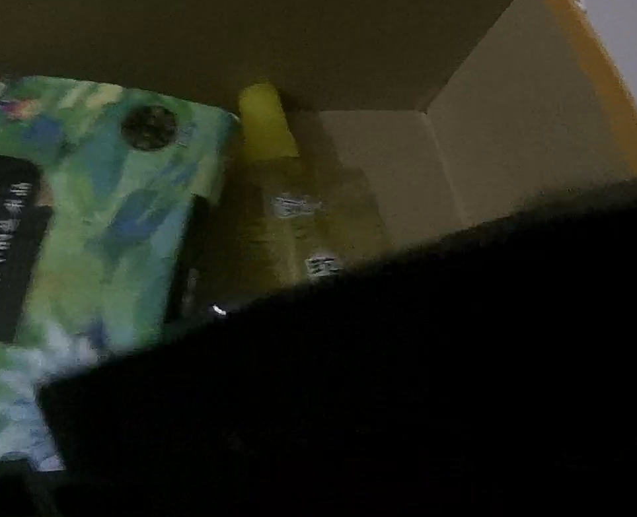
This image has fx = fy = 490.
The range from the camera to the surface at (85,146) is 14.7 cm.
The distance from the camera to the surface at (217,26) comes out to 17.4 cm.
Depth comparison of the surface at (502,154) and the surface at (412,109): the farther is the surface at (412,109).
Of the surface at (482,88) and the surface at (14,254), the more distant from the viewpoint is the surface at (482,88).
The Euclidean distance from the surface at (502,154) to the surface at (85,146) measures 16.3 cm.
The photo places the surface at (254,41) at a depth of 18.8 cm.
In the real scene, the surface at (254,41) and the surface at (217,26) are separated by 1.9 cm, point to point.
